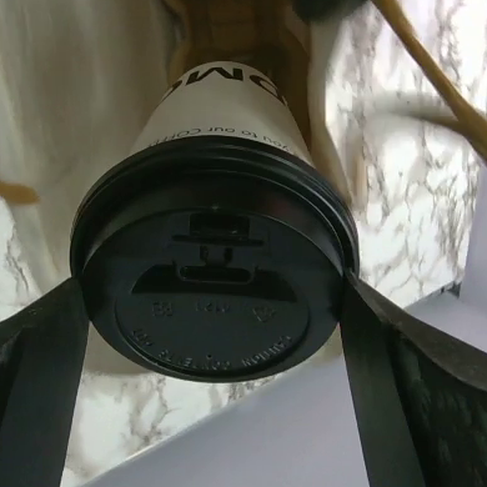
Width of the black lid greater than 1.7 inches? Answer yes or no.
Yes.

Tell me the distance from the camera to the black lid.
Roughly 5.1 inches.

